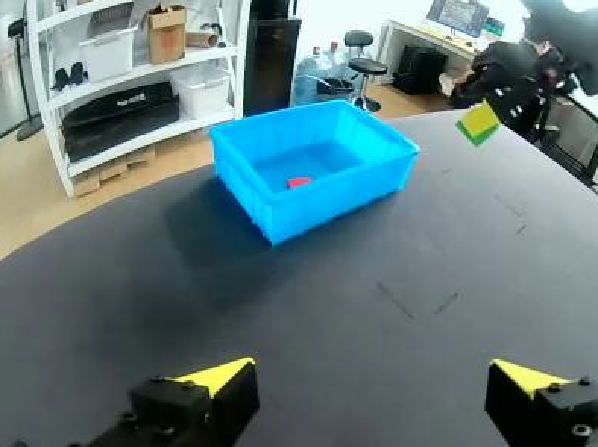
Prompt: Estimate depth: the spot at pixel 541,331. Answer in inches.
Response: 10.8 inches

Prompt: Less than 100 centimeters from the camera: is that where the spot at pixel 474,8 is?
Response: no

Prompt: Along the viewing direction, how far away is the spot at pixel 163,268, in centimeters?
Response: 31.9 centimeters

